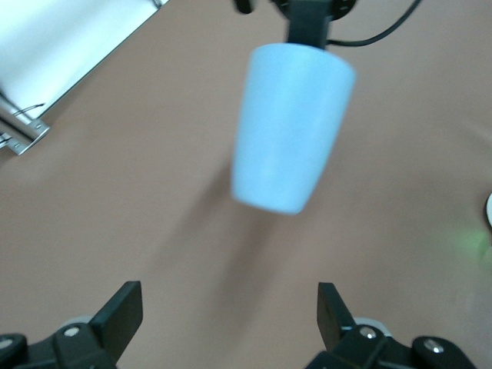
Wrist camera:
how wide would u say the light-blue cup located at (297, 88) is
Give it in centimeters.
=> roughly 9.2 cm
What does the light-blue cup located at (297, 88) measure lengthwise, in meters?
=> I'd guess 0.145 m.
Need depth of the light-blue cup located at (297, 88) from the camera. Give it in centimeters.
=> I'd say 24.9 cm.
